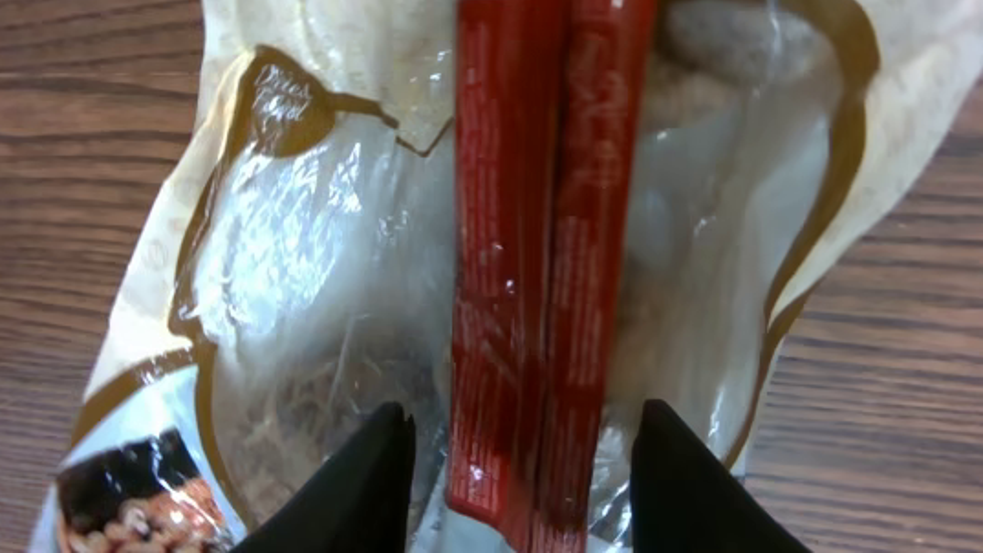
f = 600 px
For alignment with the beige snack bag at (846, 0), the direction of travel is right.
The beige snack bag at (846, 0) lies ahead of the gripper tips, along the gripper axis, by 3.8 cm.
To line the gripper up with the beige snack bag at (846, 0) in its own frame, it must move 6.2 cm up.
